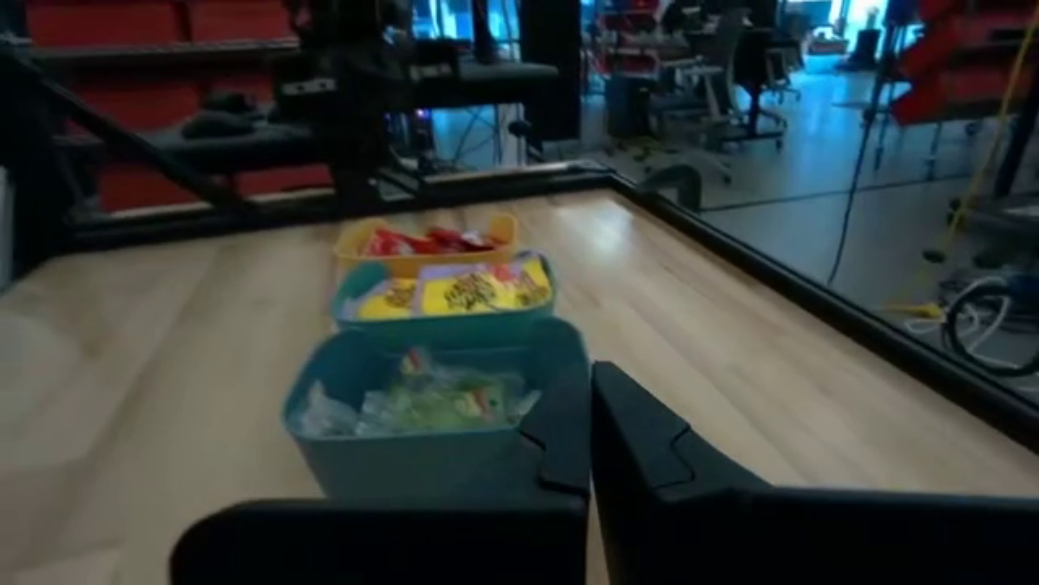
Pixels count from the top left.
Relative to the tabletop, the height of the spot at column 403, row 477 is 3.3 centimetres.
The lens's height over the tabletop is 22.5 centimetres.
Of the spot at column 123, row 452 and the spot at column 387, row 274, the spot at column 123, row 452 is lower.
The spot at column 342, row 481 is 3.3 centimetres above the tabletop.
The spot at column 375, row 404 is 4.2 centimetres above the tabletop.
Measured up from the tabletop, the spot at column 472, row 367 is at 3.3 centimetres.
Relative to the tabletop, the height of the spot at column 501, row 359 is 3.5 centimetres.
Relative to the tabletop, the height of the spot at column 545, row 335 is 4.9 centimetres.
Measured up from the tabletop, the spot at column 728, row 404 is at 0.0 centimetres.
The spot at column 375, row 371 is 3.5 centimetres above the tabletop.
